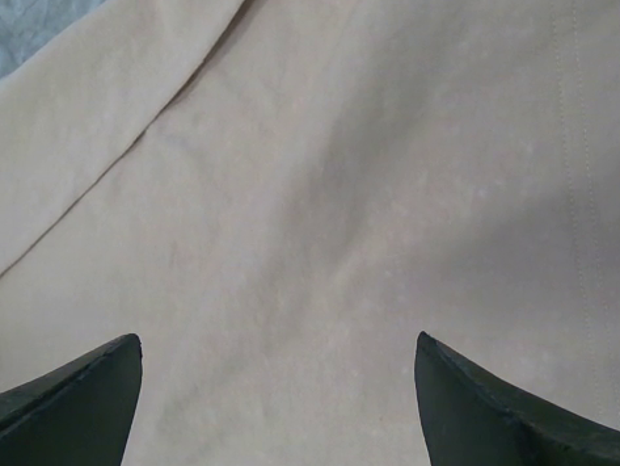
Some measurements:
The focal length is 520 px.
- Could you estimate how far the tan cloth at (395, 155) is from the fingertips of the gripper?
[1] 0.034 m [2] 0.112 m [3] 0.061 m [4] 0.205 m
- [2] 0.112 m
